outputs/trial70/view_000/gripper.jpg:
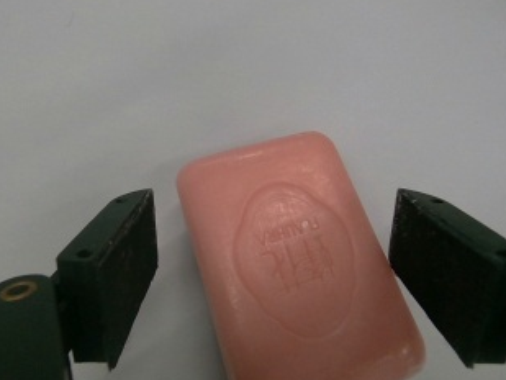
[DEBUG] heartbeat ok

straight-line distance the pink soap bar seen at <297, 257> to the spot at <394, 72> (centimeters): 10.7
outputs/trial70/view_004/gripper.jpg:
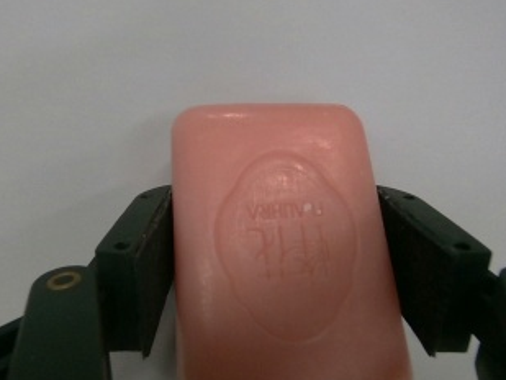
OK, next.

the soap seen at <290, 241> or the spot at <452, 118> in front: soap seen at <290, 241>
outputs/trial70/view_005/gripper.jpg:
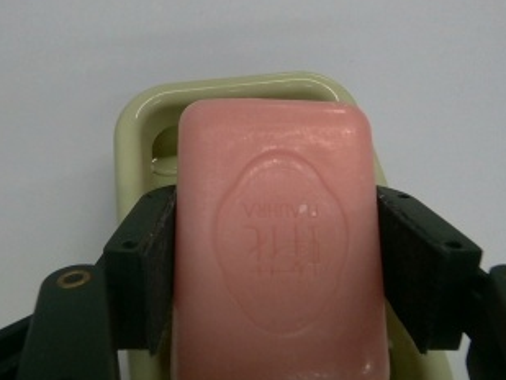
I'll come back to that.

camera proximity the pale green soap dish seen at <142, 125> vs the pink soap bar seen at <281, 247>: pink soap bar
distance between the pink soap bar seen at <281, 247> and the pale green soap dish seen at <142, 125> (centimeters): 6.6
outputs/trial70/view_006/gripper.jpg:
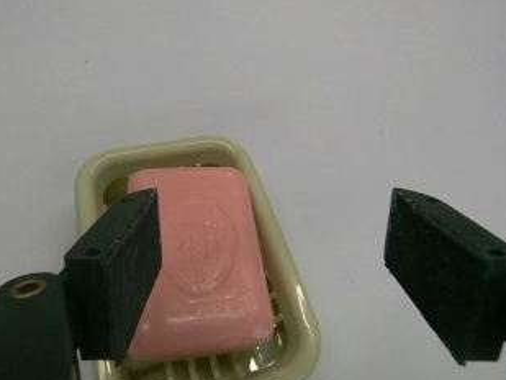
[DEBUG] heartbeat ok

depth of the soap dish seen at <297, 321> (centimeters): 14.4
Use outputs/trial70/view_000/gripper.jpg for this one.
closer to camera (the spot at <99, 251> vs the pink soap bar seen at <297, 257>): spot at <99, 251>
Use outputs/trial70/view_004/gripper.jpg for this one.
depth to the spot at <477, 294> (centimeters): 7.0
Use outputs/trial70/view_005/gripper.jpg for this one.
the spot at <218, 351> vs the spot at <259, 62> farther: spot at <259, 62>
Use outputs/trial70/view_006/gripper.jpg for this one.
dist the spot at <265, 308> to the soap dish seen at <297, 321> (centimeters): 1.9
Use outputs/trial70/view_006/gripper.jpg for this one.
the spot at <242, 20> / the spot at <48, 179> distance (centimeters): 20.5
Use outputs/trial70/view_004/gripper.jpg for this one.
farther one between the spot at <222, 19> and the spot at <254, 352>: spot at <222, 19>
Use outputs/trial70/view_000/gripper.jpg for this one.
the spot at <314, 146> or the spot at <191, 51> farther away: spot at <191, 51>
